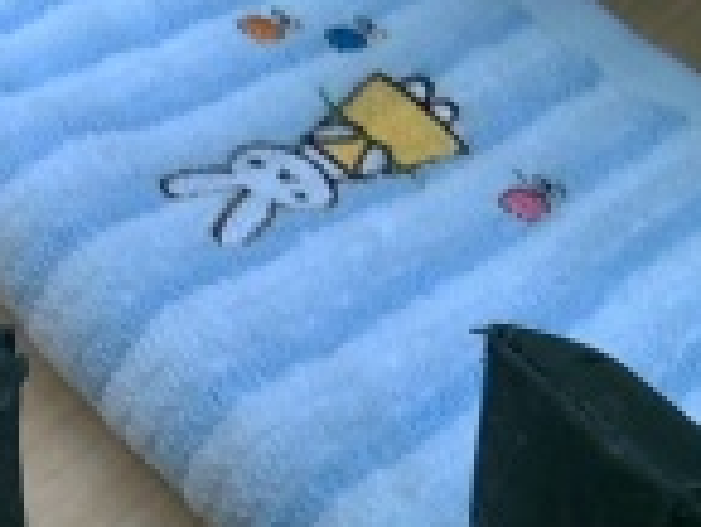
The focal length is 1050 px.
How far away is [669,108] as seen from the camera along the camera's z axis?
204 mm

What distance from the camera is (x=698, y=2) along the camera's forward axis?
0.26m

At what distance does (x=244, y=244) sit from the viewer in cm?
16.5

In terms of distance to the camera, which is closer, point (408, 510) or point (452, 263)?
point (408, 510)

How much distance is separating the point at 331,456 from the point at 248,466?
1.1 centimetres

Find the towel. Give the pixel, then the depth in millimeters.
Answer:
[374, 224], 176 millimeters

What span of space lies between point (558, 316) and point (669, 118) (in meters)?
0.05

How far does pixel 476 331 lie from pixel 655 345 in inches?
1.08

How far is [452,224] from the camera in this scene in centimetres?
18.0

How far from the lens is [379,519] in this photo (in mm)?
140

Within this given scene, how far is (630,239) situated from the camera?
7.22 inches

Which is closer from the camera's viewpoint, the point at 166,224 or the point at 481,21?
the point at 166,224

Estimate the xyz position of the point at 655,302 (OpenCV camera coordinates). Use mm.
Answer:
(46, 7, 176)

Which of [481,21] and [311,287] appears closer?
[311,287]

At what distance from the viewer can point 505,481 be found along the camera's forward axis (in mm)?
99

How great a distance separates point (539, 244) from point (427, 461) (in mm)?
48

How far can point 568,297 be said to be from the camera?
17.5 centimetres

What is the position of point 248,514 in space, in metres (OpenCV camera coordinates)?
(-0.014, 0.034, 0.142)
